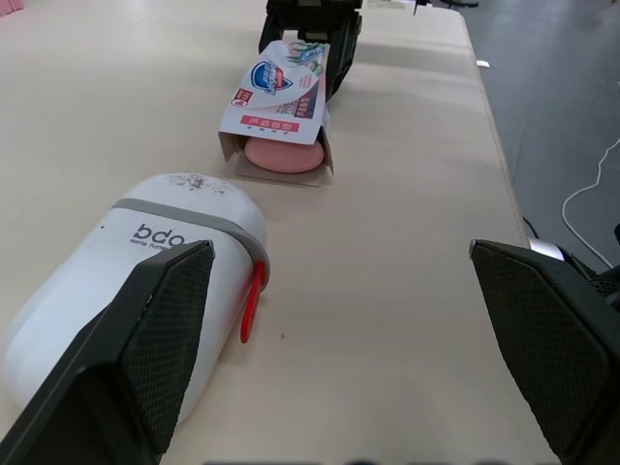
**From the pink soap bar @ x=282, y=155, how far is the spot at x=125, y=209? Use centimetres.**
Roughly 10.2 centimetres in a straight line.

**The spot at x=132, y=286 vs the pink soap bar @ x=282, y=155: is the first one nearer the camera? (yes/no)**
Yes.

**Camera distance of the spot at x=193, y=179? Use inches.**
The spot at x=193, y=179 sits about 6.6 inches away.

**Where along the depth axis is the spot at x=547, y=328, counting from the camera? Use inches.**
Its depth is about 2.8 inches.

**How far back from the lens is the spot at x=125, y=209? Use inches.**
It's roughly 6.0 inches from the lens.

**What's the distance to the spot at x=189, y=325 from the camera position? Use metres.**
Roughly 0.082 metres from the viewpoint.

